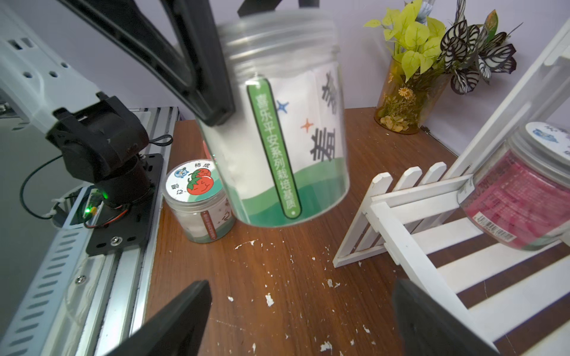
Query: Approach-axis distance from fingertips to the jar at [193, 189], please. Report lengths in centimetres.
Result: 17.6 centimetres
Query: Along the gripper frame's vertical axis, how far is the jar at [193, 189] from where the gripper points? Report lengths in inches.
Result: 1.8 inches down
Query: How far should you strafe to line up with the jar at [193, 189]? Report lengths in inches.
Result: 5.8 inches left
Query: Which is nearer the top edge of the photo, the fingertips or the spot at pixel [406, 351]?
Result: the fingertips
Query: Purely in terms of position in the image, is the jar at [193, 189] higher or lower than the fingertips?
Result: higher
